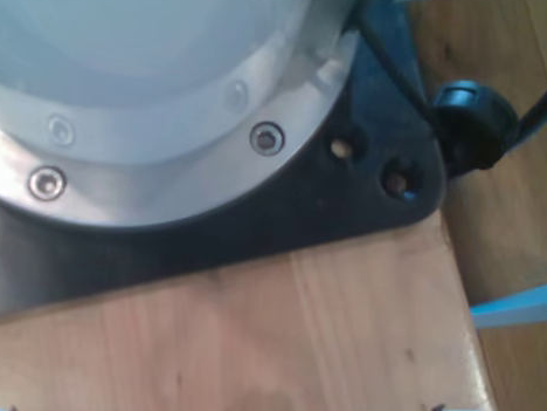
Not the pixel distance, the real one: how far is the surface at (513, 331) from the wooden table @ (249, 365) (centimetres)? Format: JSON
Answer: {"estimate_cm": 80.1}
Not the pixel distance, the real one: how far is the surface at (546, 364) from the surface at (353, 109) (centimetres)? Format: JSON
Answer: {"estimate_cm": 83.0}
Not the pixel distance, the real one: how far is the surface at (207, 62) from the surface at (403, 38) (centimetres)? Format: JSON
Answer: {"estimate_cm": 10.3}
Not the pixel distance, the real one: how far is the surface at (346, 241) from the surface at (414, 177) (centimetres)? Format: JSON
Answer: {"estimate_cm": 2.5}
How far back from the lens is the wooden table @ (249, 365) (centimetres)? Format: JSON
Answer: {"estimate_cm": 18.1}
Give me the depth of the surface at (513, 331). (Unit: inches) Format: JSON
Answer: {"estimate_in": 35.9}
